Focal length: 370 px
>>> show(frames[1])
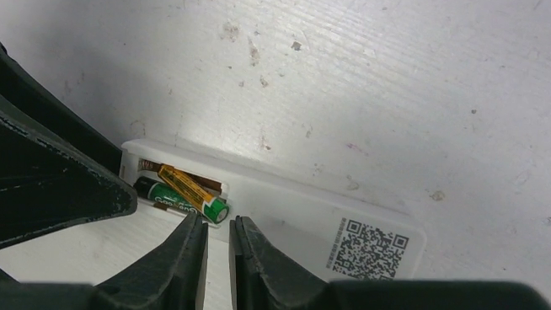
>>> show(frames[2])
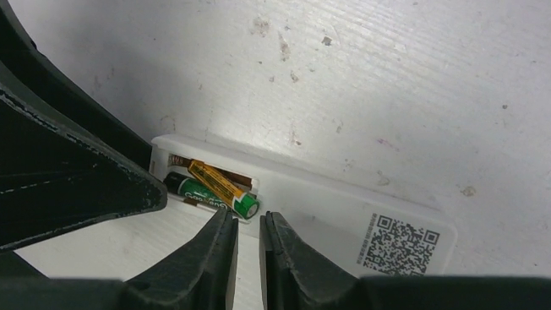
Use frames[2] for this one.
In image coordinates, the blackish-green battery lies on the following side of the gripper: left.
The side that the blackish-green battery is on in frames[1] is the left.
